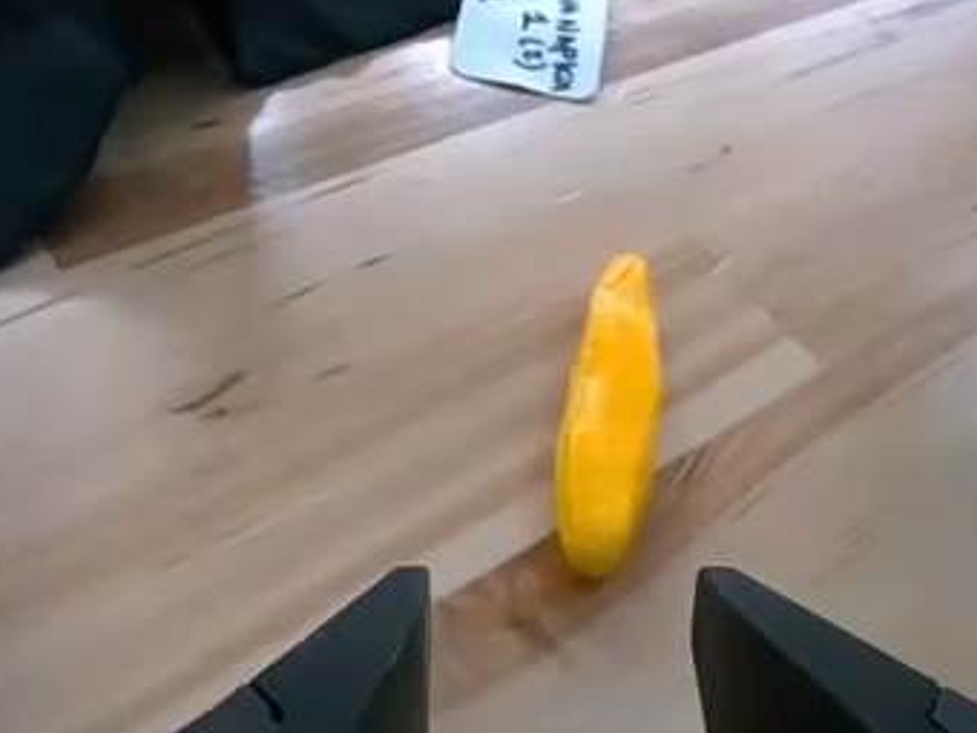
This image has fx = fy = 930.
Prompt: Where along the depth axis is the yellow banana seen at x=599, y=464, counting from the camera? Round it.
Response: Estimated at 0.14 m.

